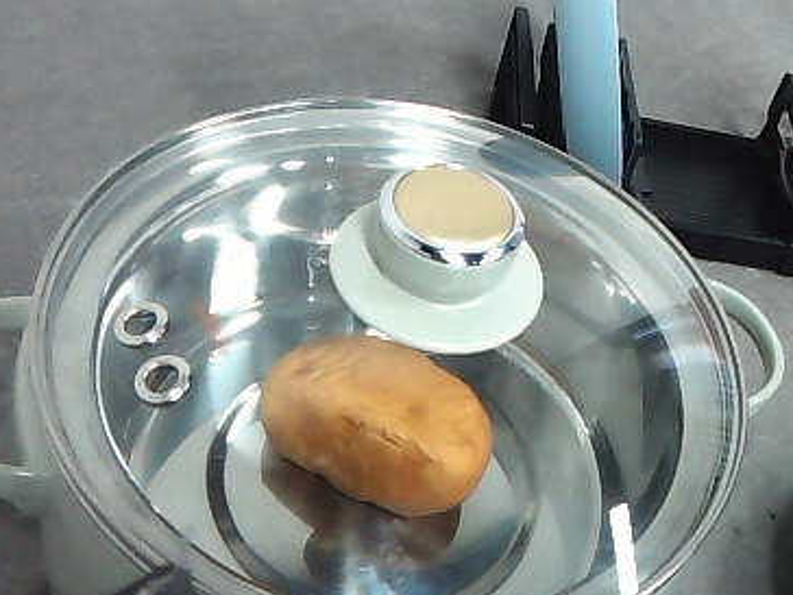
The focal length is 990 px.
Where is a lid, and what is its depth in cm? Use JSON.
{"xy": [190, 271], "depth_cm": 37.0}
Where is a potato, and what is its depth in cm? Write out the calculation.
Pixel: (364, 413)
Endpoints: (280, 362), (478, 479)
Size in pixels = sqrt((478 - 280)^2 + (479 - 362)^2) = 230 px
Real size ≈ 9.1 cm
Distance = focal length * real size / size in pixels = 990 * 9.1 / 230 = 39.2 cm
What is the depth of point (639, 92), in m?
0.74
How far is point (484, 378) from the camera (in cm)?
46.1
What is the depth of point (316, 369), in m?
0.38
